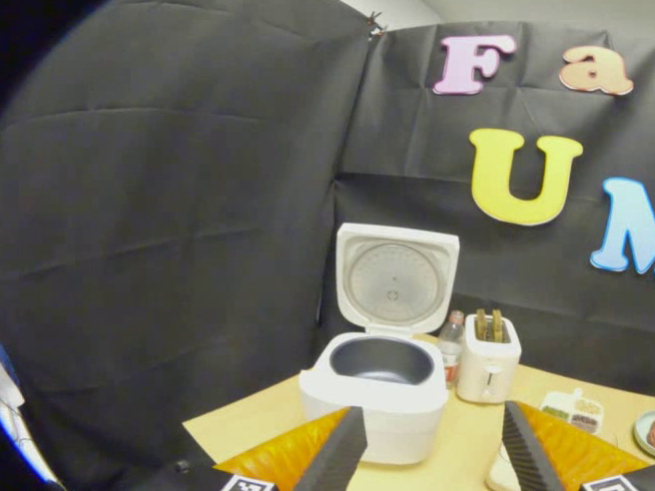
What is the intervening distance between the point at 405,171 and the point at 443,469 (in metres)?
1.099

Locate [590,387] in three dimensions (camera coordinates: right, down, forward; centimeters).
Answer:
(76.0, 49.8, 62.3)

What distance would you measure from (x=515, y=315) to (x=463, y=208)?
46.8 cm

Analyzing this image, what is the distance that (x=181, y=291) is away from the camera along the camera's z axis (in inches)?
38.79

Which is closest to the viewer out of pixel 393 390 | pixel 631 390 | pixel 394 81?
pixel 393 390

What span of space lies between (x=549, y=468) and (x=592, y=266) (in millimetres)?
1003

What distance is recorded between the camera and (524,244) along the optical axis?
88.1cm

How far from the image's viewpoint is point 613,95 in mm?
612

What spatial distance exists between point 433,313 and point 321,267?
2.372 feet

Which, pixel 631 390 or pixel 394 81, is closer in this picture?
pixel 631 390

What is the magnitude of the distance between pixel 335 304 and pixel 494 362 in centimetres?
84.2

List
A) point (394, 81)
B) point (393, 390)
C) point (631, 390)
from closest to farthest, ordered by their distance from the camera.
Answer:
1. point (393, 390)
2. point (631, 390)
3. point (394, 81)

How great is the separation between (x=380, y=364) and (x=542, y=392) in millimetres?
489

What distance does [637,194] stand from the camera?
607 millimetres

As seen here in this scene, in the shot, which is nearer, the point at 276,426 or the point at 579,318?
the point at 276,426

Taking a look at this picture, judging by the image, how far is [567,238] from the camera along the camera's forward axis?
782 millimetres

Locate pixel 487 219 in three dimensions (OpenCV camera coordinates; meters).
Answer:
(0.527, -0.109, 0.963)

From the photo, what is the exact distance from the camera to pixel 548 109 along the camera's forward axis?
31.05 inches

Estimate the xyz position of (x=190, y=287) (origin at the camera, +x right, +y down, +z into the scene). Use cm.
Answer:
(-47.8, 14.4, 100.7)

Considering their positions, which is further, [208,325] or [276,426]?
[208,325]

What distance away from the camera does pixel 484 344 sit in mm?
676

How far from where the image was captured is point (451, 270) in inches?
26.03

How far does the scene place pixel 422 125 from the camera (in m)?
1.116
